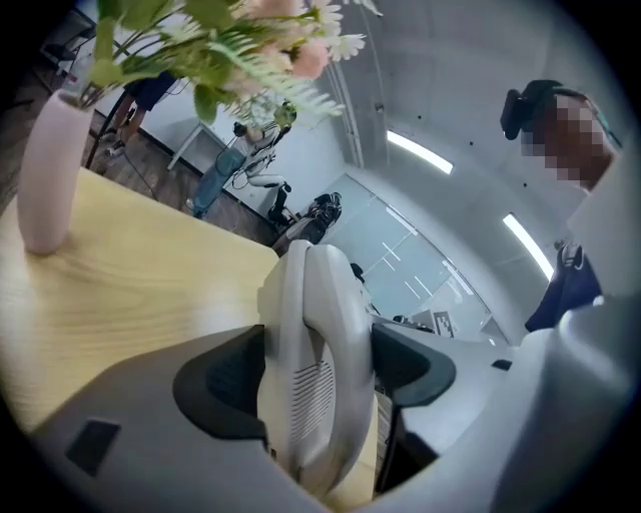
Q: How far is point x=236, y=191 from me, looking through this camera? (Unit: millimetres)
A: around 2757 millimetres
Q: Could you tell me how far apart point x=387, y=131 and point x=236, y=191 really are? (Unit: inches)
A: around 119.7 inches
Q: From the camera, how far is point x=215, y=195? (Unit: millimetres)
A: around 1412 millimetres
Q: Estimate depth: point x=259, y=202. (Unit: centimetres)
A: around 325.0 centimetres
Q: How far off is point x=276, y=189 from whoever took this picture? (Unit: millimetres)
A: around 3267 millimetres
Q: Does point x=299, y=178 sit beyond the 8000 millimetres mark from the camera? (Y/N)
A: N
